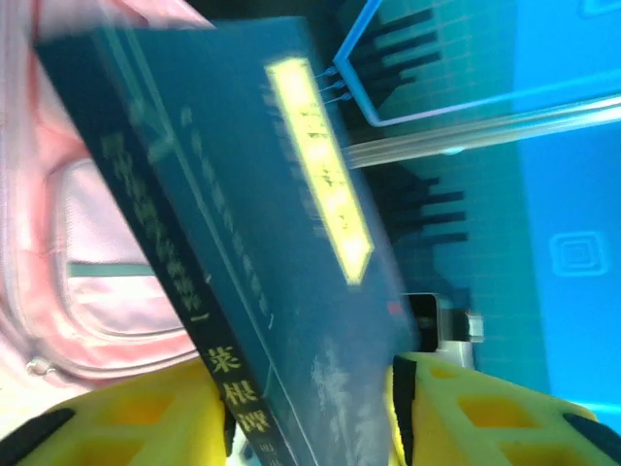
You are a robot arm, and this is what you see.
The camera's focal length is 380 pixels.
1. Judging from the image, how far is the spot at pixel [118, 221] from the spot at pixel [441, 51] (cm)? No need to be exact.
The direct distance between the spot at pixel [118, 221] and the spot at pixel [441, 51] works out to 53 centimeters.
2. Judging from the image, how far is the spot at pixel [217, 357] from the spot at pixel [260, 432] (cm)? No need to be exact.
The direct distance between the spot at pixel [217, 357] and the spot at pixel [260, 432] works out to 2 centimeters.
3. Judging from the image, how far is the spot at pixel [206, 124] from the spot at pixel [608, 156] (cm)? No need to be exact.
The direct distance between the spot at pixel [206, 124] and the spot at pixel [608, 156] works out to 80 centimeters.
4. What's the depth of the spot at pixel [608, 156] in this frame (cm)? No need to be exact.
The spot at pixel [608, 156] has a depth from the camera of 65 centimeters.
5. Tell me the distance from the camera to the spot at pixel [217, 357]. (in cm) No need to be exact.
The photo places the spot at pixel [217, 357] at a depth of 7 centimeters.
